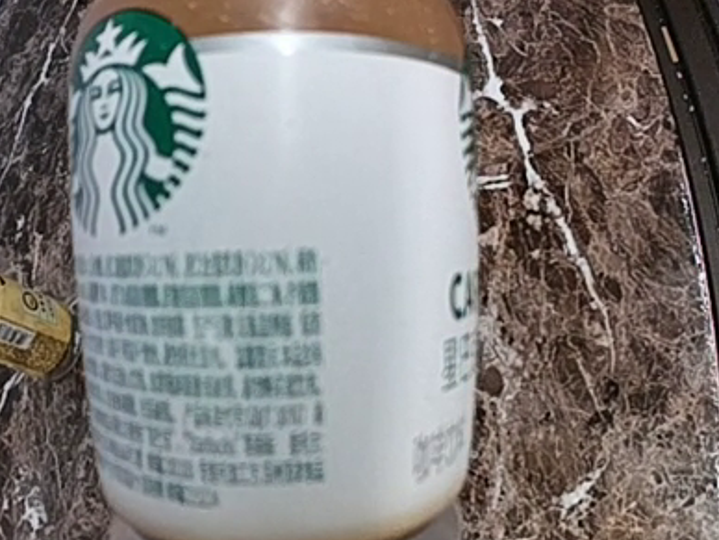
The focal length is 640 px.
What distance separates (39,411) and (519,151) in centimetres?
39.6

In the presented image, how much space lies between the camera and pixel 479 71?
0.410 m

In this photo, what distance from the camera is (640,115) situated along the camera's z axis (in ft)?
1.182

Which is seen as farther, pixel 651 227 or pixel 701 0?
pixel 701 0

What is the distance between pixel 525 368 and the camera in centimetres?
34.0

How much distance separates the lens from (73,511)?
403 mm

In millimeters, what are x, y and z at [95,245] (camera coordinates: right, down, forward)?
(-26, -2, 58)

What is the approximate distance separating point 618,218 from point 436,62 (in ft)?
1.042

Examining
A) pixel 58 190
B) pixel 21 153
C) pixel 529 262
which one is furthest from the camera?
pixel 21 153

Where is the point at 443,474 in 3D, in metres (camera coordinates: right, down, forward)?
(0.009, 0.021, 0.064)

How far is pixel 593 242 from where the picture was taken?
348mm

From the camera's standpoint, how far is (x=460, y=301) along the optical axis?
0.065 meters

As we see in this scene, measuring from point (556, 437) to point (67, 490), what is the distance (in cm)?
33.5

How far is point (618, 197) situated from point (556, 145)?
0.166 feet

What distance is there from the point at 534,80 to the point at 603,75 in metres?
0.046

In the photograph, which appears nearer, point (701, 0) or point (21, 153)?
point (701, 0)

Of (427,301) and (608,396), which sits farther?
(608,396)

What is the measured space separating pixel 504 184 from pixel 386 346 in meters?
0.338

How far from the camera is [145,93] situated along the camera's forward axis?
2.11 inches

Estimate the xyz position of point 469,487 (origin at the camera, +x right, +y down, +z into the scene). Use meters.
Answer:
(0.061, 0.116, 0.328)

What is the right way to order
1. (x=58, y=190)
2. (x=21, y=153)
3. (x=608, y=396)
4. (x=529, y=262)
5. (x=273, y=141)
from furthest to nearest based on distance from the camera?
(x=21, y=153) > (x=58, y=190) > (x=529, y=262) > (x=608, y=396) > (x=273, y=141)

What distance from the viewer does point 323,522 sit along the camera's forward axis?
2.18 inches

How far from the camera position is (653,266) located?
332mm
